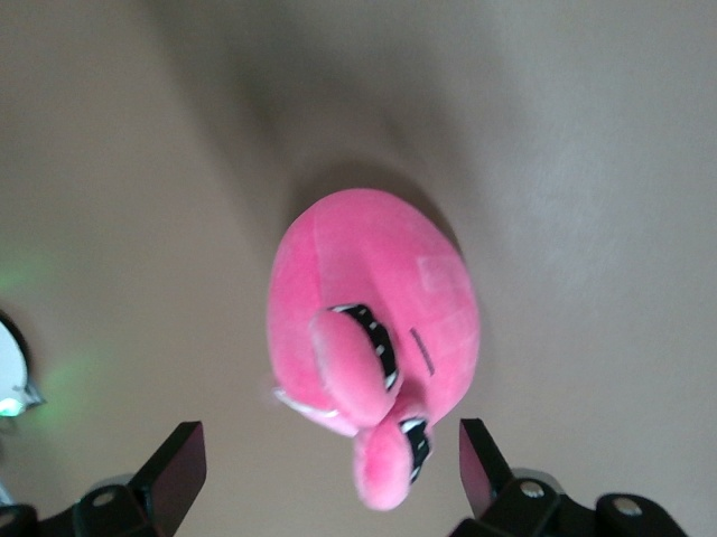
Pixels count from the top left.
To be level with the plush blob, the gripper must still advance 0.068 metres.
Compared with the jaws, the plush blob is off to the right.
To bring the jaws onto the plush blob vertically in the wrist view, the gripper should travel 0.027 metres up.
